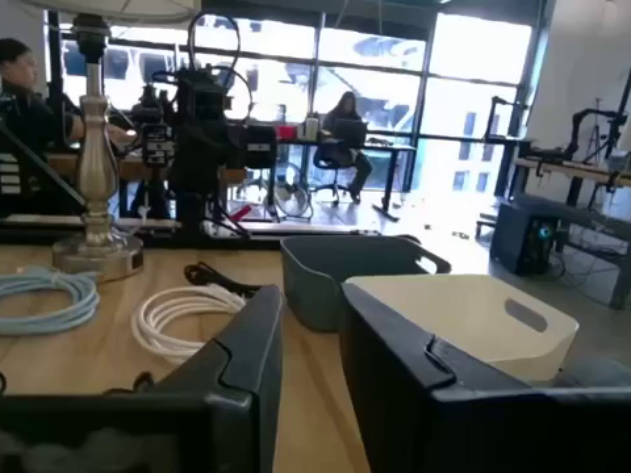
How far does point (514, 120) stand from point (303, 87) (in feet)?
7.639

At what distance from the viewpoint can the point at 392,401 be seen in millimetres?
72

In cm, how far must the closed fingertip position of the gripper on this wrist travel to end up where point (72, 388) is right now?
34.7

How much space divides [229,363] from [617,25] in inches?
218.87

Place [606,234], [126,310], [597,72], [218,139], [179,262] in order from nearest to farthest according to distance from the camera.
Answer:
[126,310] → [218,139] → [179,262] → [606,234] → [597,72]

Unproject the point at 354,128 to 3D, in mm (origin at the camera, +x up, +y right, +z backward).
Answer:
(1053, 366, -4189)

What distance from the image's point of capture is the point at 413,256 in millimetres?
632

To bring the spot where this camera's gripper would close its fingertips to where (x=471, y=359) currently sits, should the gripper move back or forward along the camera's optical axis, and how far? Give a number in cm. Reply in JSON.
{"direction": "back", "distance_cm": 4.0}

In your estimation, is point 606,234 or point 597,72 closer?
point 606,234

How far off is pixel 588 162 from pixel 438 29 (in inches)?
82.77

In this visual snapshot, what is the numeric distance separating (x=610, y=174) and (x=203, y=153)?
341.6 centimetres

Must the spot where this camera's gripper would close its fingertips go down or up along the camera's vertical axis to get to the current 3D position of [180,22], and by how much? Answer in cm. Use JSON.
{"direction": "up", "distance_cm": 32.2}

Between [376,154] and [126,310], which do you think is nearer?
[126,310]

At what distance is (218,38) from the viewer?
4232 mm

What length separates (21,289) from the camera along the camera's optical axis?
1.672 ft

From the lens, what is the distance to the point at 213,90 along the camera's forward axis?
593mm

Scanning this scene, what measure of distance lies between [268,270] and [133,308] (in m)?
0.237

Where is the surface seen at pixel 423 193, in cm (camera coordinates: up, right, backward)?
(48.5, 121.3, -495.2)

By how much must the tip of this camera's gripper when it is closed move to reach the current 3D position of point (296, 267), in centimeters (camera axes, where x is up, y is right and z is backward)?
(-1.8, -2.5, -39.7)

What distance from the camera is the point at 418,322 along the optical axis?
1.659 feet

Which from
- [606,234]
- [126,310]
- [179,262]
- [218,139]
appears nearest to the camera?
[126,310]

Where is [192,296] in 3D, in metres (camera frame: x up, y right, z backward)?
(-0.078, -0.161, -0.545)

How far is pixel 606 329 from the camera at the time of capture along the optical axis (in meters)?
2.679

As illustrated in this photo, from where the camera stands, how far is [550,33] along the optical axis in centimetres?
439.8

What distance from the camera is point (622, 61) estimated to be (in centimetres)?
435.9

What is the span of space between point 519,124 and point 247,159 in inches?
192.36

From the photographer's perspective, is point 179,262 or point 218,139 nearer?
point 218,139
